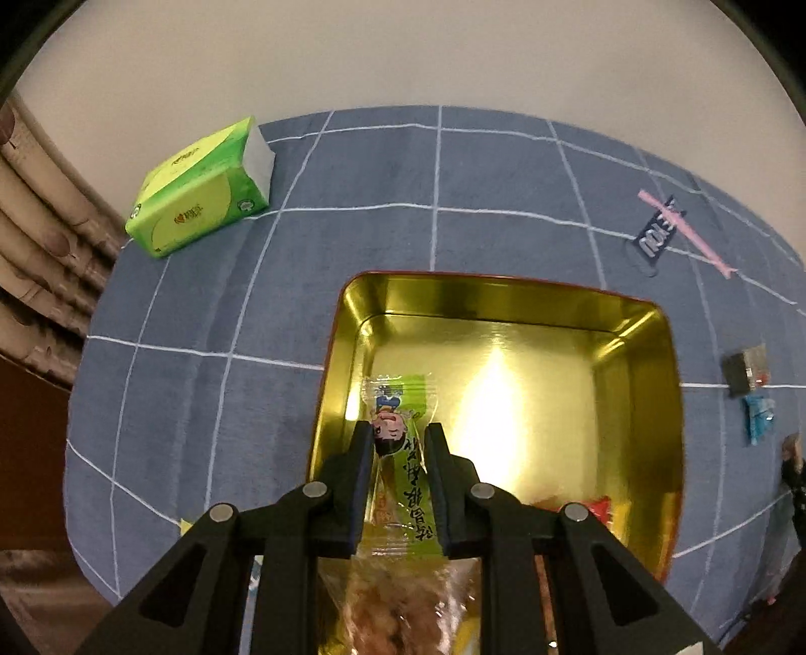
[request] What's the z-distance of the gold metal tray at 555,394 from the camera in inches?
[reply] about 6.3 in
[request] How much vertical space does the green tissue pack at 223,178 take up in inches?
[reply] about 2.5 in
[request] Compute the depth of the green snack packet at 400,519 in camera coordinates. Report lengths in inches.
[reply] about 4.1 in
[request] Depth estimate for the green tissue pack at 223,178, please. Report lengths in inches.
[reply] about 7.3 in
